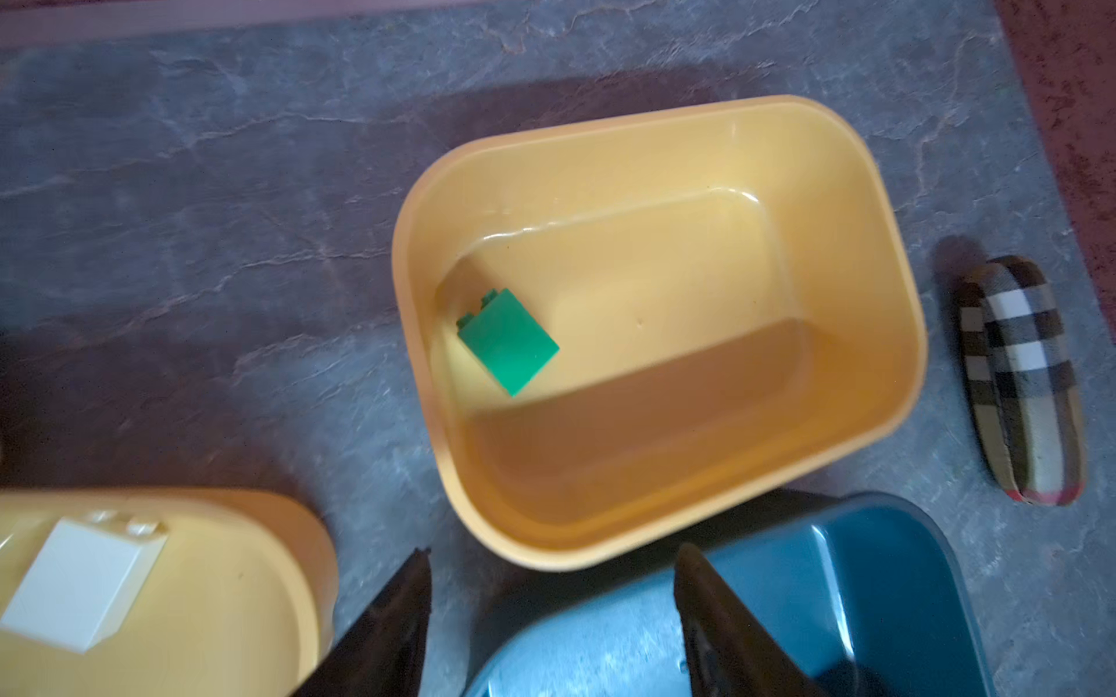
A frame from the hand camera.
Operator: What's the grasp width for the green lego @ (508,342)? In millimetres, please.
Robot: approximately 39 millimetres
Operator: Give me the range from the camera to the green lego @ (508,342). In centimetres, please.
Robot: approximately 18.3 centimetres
